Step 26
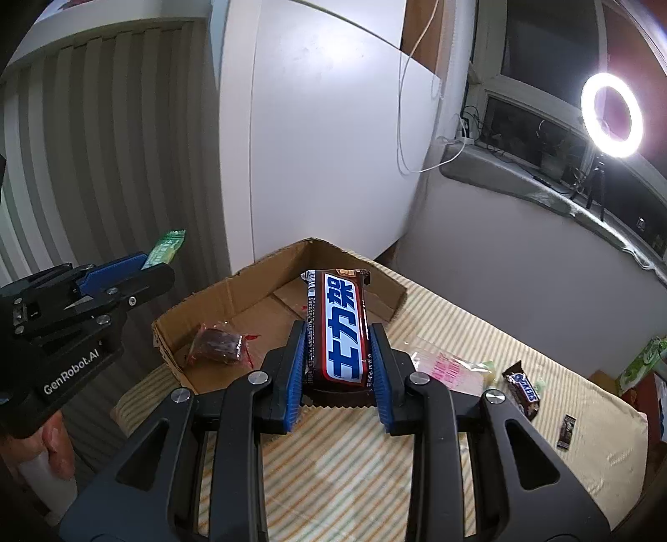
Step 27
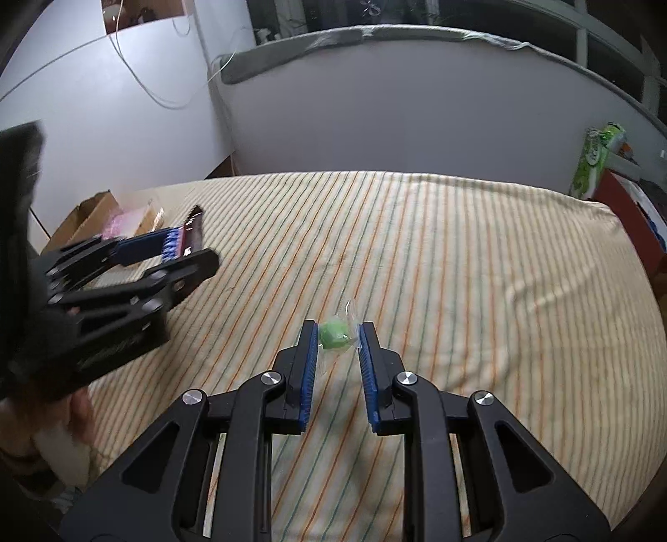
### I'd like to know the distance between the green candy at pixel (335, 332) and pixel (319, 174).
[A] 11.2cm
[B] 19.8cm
[B]

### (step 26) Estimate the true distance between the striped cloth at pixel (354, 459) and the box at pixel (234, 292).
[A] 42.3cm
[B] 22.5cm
[B]

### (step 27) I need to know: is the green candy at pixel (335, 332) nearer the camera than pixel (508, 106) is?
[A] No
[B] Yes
[B]

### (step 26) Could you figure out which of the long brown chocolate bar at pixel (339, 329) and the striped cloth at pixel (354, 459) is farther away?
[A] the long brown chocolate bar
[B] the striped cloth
[B]

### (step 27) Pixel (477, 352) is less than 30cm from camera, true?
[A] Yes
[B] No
[A]

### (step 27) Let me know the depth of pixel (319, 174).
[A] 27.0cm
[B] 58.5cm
[A]

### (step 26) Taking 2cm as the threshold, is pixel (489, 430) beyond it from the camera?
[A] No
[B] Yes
[B]

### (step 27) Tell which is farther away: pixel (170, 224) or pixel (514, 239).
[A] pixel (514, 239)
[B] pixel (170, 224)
[B]

